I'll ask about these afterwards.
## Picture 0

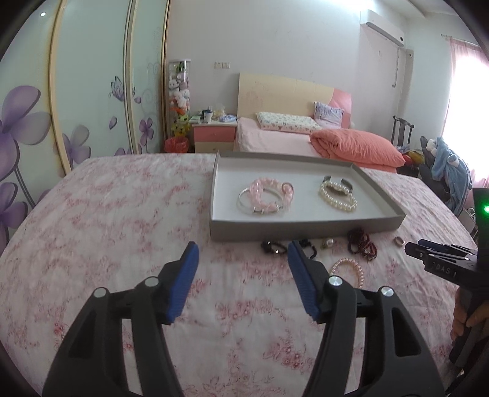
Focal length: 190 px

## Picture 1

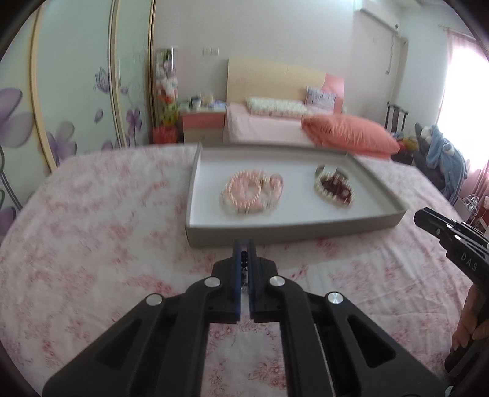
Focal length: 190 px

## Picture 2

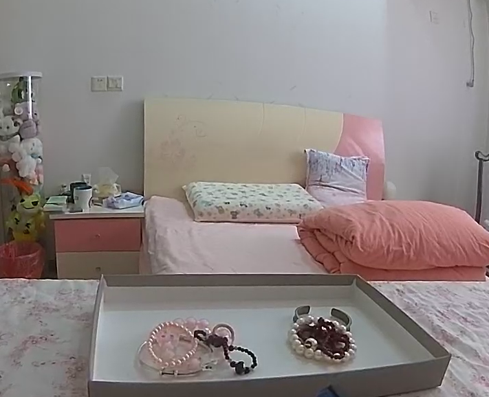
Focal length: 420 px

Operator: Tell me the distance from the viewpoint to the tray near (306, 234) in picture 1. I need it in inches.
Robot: 7.9
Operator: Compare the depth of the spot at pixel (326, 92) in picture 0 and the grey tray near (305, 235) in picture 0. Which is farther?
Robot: spot at pixel (326, 92) in picture 0
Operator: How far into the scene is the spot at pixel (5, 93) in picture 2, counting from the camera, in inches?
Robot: 75.4
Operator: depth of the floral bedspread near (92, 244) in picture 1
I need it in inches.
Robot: 6.8
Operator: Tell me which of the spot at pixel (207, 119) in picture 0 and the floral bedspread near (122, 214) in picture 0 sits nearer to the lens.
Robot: floral bedspread near (122, 214) in picture 0
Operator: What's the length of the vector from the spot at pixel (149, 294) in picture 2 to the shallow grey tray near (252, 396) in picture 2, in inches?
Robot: 8.3
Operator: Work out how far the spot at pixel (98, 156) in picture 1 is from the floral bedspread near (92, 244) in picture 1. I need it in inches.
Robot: 11.3
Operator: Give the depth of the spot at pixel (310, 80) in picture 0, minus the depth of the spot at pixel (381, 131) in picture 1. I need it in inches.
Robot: 30.7
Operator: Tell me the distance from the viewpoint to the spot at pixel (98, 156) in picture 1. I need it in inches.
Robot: 13.6
